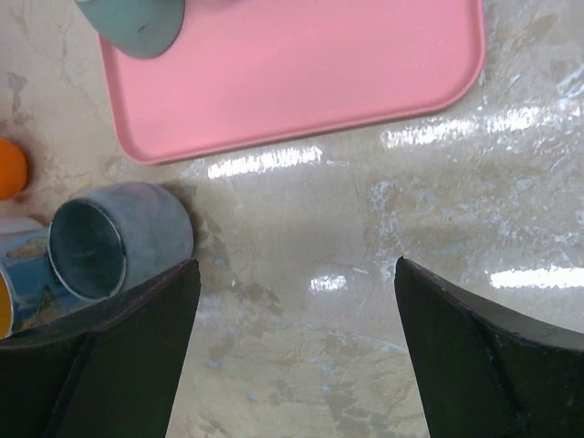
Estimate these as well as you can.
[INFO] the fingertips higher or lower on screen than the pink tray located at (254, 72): Lower
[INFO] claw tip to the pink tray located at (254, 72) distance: 19.5 centimeters
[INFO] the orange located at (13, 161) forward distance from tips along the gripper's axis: 20.4 centimeters
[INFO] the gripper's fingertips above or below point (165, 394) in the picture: Above
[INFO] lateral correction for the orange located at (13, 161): Left
